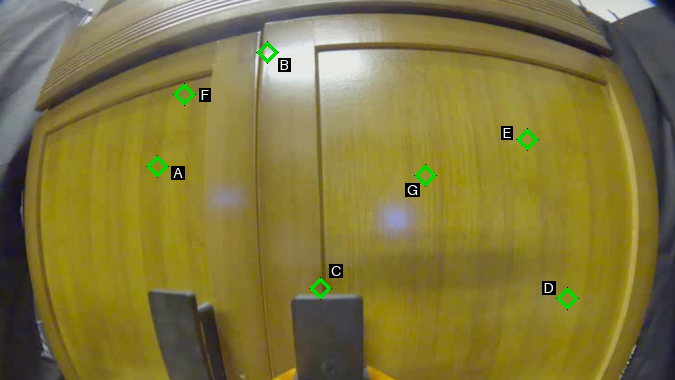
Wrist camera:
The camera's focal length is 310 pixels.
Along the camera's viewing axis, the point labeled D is 13.2 centimetres out.
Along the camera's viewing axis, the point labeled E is 14.4 centimetres out.
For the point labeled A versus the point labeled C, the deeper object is the point labeled A.
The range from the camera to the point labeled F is 16.5 centimetres.
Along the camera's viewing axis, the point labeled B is 15.9 centimetres out.
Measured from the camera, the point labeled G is 14.5 centimetres away.
